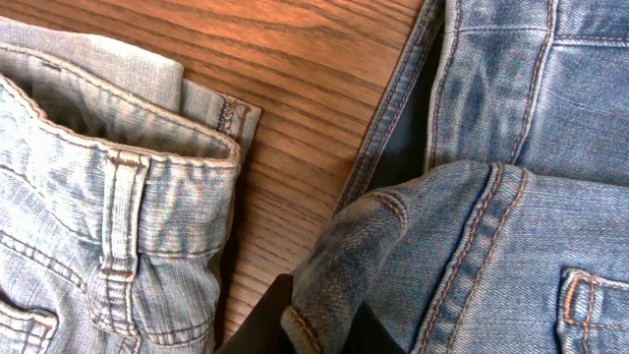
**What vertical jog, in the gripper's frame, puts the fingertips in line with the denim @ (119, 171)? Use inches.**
up 1in

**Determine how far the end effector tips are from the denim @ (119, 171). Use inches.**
3in

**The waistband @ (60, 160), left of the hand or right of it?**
left

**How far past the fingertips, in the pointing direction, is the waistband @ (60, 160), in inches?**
1in

